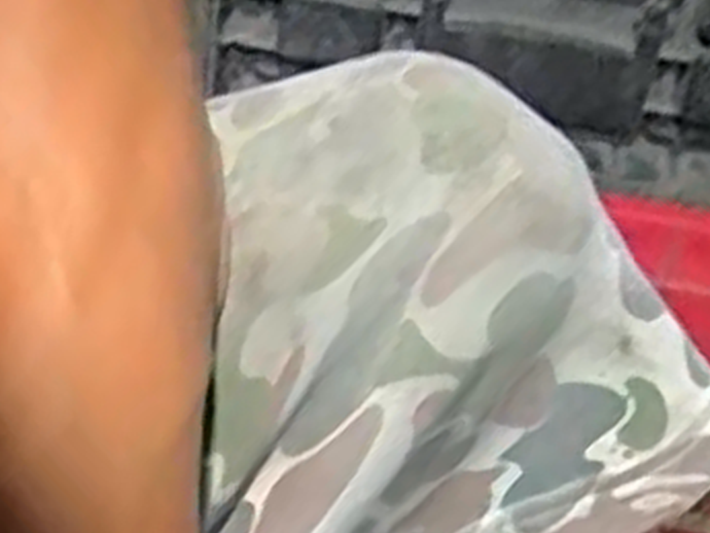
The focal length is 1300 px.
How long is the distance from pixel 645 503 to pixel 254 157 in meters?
0.145

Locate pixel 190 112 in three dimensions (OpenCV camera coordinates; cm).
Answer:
(-4.1, -3.8, 31.9)

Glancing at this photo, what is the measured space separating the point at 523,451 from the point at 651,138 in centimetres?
57.2

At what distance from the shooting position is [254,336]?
0.316 m

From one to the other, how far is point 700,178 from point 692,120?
5.2 cm

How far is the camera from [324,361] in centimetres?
31.3

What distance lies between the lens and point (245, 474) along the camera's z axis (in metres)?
0.307

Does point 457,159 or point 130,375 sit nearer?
point 130,375

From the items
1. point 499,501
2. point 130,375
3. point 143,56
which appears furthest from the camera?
point 499,501

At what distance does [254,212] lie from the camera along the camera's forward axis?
0.324 metres

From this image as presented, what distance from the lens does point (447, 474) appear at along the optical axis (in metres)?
0.359

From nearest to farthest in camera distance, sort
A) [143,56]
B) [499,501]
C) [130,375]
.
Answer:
[130,375]
[143,56]
[499,501]

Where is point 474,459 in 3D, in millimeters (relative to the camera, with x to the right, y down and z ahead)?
(33, 54, 363)

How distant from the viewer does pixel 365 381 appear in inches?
12.22

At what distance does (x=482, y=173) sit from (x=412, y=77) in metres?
0.047

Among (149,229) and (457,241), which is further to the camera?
(457,241)

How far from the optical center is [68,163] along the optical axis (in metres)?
0.286

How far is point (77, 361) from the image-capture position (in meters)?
0.256

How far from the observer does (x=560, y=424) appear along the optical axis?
36.3 cm

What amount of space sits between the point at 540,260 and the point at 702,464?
8.7 cm

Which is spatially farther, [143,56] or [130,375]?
[143,56]

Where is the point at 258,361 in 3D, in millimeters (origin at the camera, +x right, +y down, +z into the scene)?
(-24, 23, 314)
